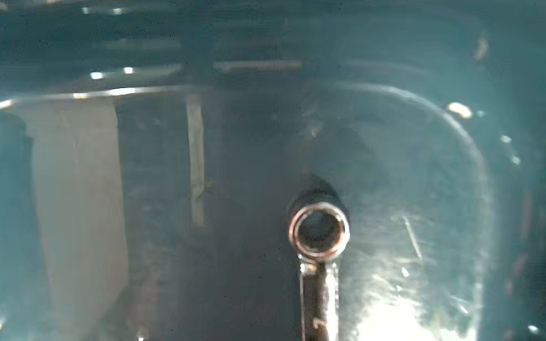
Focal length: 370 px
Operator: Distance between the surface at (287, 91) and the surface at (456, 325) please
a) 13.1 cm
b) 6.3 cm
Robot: b
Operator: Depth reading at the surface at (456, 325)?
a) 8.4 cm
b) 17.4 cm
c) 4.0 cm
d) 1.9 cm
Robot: a
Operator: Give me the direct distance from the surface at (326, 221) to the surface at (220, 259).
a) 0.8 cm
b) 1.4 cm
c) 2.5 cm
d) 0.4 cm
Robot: c
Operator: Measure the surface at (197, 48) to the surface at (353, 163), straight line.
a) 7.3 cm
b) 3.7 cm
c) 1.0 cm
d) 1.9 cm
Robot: b
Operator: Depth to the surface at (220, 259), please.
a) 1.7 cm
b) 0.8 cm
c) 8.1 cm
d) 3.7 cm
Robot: c
